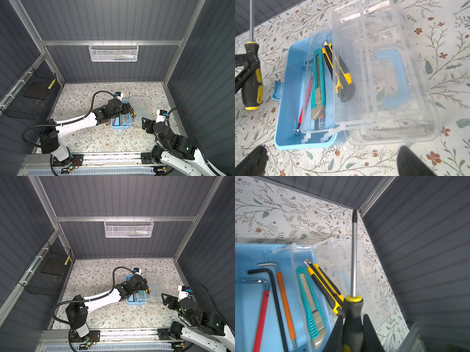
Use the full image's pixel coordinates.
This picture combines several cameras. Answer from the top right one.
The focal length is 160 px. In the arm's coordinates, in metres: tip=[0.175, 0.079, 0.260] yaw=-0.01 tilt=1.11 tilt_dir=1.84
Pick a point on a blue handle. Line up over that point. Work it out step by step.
Blue handle: pixel (401, 79)
Spot straight below the gripper: (398, 166)
Error right in the image ≈ 0.040 m
Error up in the image ≈ 0.153 m
Image right, in the arm's axes = (cos(yaw), sin(yaw)) = (cos(-0.01), sin(-0.01)) = (1.000, -0.010)
Image up, in the arm's axes = (-sin(yaw), cos(yaw)) = (0.010, 1.000)
Move = error right * image right + error up * image up = 0.040 * (1.000, -0.010) + 0.153 * (0.010, 1.000) = (0.042, 0.153) m
Goal = tip + move = (0.175, 0.079) + (0.042, 0.153) = (0.217, 0.232) m
Distance to move = sqrt(0.042^2 + 0.153^2) = 0.159 m
Lined up to begin with (within 0.02 m)? 0.159 >= 0.02, so no
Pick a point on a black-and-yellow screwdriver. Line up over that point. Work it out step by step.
Black-and-yellow screwdriver: pixel (252, 93)
Spot straight below the gripper: (398, 166)
Error right in the image ≈ -0.135 m
Error up in the image ≈ 0.077 m
Image right, in the arm's axes = (cos(yaw), sin(yaw)) = (cos(-0.01), sin(-0.01)) = (1.000, -0.010)
Image up, in the arm's axes = (-sin(yaw), cos(yaw)) = (0.010, 1.000)
Move = error right * image right + error up * image up = -0.135 * (1.000, -0.010) + 0.077 * (0.010, 1.000) = (-0.134, 0.078) m
Goal = tip + move = (0.175, 0.079) + (-0.134, 0.078) = (0.041, 0.157) m
Distance to move = sqrt((-0.134)^2 + 0.078^2) = 0.155 m
Lined up to begin with (within 0.02 m)? 0.155 >= 0.02, so no
